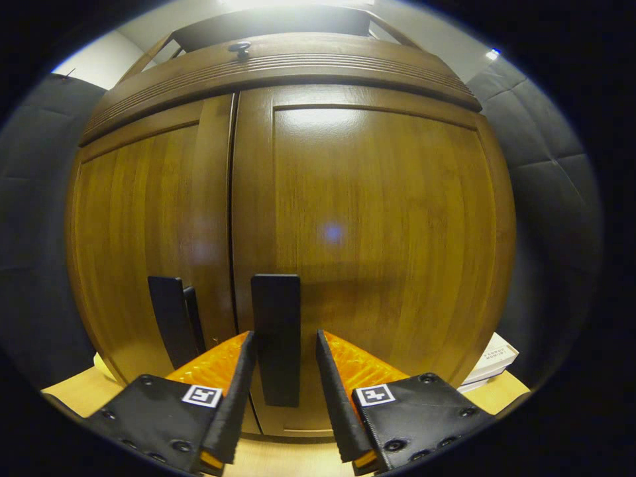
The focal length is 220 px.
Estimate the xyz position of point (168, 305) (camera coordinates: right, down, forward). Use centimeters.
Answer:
(-10.4, 5.4, 11.7)

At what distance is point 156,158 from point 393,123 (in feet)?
0.717

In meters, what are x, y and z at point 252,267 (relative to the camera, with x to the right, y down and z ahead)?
(-0.049, 0.025, 0.153)

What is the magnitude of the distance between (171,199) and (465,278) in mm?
272

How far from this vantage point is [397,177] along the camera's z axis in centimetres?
15.4

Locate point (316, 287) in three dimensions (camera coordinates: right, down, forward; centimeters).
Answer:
(-0.1, 4.2, 15.6)

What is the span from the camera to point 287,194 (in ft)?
0.499

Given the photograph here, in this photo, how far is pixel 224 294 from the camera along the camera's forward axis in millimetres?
153

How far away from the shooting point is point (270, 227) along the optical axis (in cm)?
15.2

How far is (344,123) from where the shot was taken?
0.151 meters

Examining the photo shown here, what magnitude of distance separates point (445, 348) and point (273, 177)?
0.816ft

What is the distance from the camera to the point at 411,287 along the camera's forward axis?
0.522 ft

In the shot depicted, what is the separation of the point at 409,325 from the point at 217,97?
0.299m

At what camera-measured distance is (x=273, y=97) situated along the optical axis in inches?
5.85

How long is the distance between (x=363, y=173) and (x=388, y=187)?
0.023 m

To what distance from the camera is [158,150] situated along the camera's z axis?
0.475 feet

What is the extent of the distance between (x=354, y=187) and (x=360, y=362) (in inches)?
5.15

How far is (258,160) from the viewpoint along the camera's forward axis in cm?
15.0
